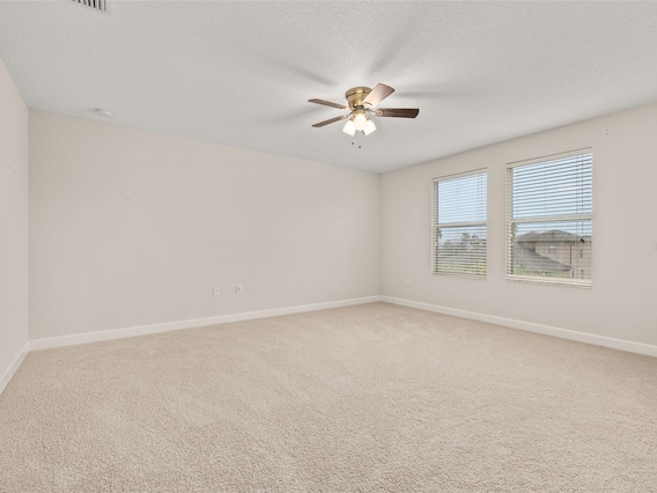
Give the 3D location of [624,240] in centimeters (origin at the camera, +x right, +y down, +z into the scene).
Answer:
(301, -6, 337)

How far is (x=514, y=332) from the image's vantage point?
4.01m

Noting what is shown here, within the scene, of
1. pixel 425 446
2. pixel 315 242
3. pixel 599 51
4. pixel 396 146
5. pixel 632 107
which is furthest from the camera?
pixel 315 242

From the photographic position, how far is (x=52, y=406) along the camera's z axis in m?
2.15

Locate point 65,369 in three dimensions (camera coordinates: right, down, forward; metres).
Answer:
(-2.25, 1.05, 2.78)

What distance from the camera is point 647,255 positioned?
10.6 feet

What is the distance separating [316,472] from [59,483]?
1.16m

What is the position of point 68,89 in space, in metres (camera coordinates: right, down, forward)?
(-2.28, -1.38, 2.85)

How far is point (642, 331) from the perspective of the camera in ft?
10.7

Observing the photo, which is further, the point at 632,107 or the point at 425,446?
the point at 632,107

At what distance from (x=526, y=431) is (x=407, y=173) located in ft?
14.7

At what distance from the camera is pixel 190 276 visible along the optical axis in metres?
4.23

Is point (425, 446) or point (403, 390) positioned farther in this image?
point (403, 390)

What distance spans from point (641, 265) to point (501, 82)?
2322 mm

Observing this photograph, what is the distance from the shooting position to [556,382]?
2580 millimetres

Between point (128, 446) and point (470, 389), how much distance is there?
7.34 ft

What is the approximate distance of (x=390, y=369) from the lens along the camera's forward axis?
284 cm

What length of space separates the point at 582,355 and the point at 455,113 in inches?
106

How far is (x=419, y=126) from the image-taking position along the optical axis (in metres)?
3.78

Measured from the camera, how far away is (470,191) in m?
4.88

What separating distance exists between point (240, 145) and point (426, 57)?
286 centimetres

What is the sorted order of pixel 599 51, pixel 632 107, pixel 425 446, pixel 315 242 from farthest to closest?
pixel 315 242
pixel 632 107
pixel 599 51
pixel 425 446

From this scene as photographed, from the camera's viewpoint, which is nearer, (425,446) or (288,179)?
(425,446)
